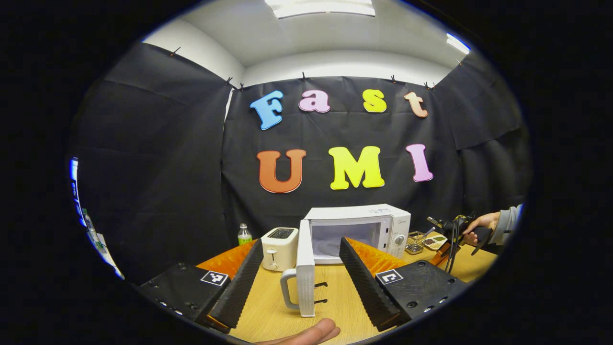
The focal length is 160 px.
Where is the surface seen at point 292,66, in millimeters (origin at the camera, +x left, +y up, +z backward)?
(160, 1564, -1482)

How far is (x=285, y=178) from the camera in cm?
96.0

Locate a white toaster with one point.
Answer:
(278, 247)

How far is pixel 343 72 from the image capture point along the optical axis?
1.061m

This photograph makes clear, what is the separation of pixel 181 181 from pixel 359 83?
149.4cm

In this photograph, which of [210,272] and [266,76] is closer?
[210,272]

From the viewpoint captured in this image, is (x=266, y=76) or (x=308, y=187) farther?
(x=266, y=76)

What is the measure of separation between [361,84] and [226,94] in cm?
111.8

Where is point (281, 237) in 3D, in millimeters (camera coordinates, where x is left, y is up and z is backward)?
(87, -263, -514)

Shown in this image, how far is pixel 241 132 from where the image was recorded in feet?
3.351

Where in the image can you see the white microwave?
(357, 229)

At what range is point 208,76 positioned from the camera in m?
0.763

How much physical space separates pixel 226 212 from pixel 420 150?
1.462 m

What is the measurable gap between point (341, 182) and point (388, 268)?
2.862ft

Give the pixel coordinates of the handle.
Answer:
(285, 288)

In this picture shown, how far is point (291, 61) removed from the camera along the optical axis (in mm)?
1509

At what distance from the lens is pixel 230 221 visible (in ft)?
3.046

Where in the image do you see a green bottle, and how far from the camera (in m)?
[245,235], 0.532 m

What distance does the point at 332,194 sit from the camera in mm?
929

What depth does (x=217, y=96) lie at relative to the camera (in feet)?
2.956

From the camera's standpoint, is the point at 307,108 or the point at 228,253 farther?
the point at 307,108
